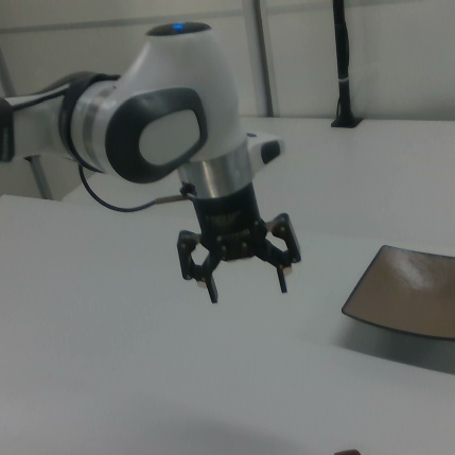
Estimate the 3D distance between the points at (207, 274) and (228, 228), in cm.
9.2
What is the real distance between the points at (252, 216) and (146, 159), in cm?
17.9
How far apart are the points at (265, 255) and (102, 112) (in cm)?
27.5
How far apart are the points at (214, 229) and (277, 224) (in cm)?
8.0
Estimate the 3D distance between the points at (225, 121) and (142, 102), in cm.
10.5
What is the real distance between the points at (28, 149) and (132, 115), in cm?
13.7
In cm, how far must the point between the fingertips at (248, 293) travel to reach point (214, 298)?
4.5
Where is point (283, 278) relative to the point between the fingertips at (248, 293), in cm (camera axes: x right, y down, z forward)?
4.3, -2.0, -2.6
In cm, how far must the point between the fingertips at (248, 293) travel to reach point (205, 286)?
5.8
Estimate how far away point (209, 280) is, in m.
0.824
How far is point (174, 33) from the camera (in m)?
0.631
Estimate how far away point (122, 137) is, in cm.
60.6
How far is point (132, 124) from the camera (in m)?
0.604
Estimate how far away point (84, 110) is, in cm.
64.1
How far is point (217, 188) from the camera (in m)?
0.708
